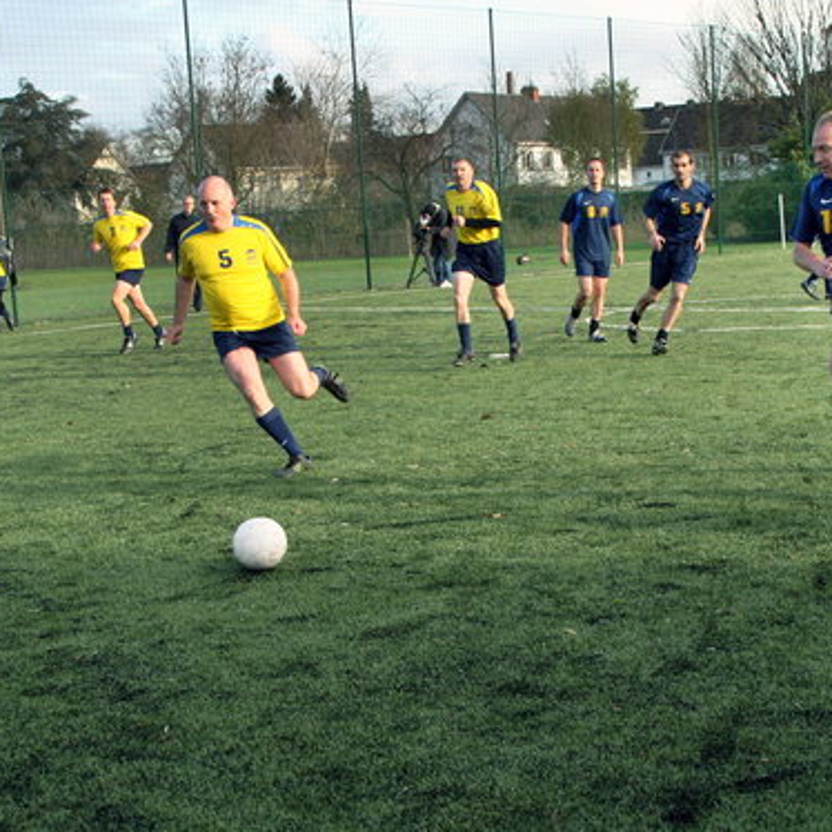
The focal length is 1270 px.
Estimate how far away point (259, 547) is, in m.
5.65
